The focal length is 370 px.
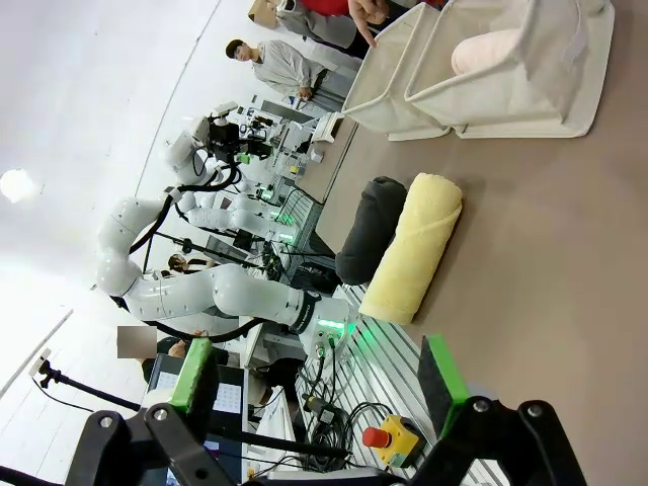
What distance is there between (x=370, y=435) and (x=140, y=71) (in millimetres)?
4806

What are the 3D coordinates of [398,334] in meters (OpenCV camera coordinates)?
(0.166, 0.188, 0.803)

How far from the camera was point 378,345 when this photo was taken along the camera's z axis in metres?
0.86

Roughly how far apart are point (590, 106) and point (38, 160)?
525.8 cm

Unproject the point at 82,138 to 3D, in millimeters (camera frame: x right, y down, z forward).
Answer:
(-3051, -1420, 3767)

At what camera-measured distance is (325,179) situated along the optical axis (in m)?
2.15

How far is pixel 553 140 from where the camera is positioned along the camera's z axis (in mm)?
364

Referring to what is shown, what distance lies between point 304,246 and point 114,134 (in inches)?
133.27

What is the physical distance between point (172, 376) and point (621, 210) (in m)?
1.33

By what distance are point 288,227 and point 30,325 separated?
8.915 ft

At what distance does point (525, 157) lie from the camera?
406 millimetres

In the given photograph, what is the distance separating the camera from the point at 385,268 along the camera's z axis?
0.51 meters

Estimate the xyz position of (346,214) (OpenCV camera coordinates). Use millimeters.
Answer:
(57, -96, 953)

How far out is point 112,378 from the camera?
2684 millimetres

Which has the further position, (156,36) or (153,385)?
(156,36)

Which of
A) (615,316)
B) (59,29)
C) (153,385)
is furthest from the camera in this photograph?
(59,29)

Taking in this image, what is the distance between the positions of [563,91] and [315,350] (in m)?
0.91

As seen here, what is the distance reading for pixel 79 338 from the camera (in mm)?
2903

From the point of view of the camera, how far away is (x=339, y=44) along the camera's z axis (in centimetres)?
333.1

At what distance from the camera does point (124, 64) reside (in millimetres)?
3747

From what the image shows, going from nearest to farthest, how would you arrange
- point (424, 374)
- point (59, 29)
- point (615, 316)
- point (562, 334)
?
point (424, 374) < point (615, 316) < point (562, 334) < point (59, 29)

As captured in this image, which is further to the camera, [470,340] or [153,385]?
[153,385]

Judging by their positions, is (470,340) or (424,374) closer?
(424,374)
